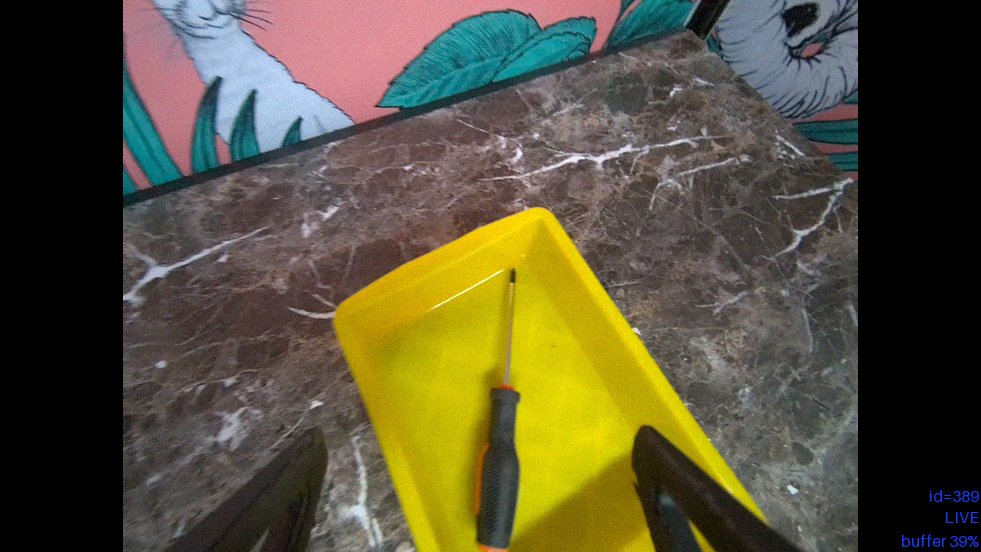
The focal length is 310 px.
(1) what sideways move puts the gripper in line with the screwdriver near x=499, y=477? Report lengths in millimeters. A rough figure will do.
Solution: 15 mm right
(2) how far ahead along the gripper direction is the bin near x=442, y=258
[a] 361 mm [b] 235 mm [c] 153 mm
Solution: c
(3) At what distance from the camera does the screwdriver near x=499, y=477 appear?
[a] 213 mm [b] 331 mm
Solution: a
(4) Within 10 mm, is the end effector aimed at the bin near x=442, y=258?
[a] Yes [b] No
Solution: b
